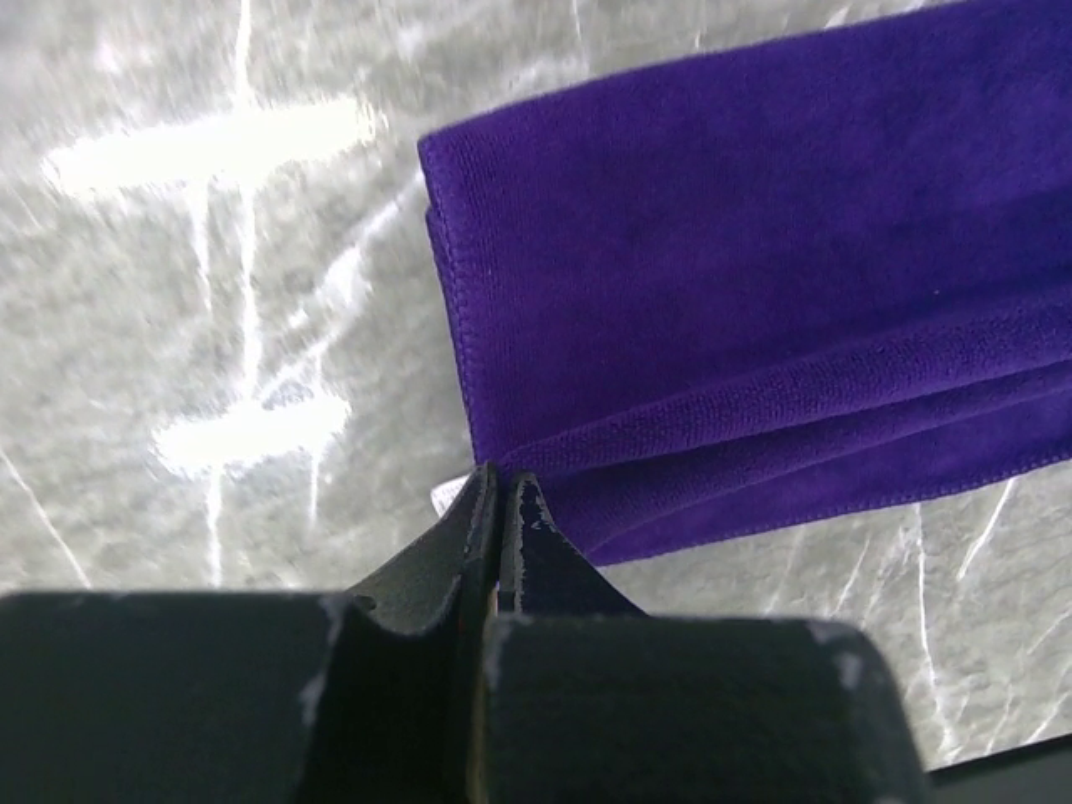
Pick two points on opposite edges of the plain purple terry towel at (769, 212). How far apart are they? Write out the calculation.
Actual size ≈ 15.7 cm
Opposite edges: (736, 50), (832, 513)
Size in the image = √((832 - 736)² + (513 - 50)²) = 473 px
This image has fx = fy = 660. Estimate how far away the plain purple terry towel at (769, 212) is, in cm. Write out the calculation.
Distance = focal length · actual size / size in the image = 660 · 15.7 / 473 = 21.9 cm
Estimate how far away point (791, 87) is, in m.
0.187
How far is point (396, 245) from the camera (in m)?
0.190
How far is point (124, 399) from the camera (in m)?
0.191
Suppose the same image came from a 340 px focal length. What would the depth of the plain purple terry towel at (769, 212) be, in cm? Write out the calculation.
Distance = focal length · actual size / size in the image = 340 · 15.7 / 473 = 11.3 cm
